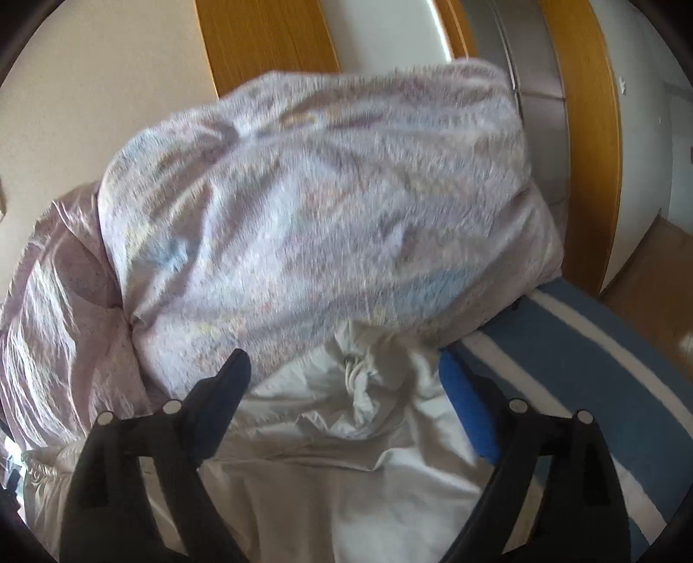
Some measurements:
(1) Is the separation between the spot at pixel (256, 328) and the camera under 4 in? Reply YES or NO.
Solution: NO.
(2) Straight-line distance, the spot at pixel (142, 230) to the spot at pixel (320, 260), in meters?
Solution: That's roughly 0.156 m.
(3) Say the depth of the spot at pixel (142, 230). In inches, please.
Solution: I'd estimate 6.8 in.
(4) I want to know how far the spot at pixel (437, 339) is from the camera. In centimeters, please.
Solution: Around 23.4 cm.
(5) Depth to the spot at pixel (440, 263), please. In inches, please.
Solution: The depth is 8.4 in.
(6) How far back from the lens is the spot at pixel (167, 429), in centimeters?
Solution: 4.9 cm from the camera.
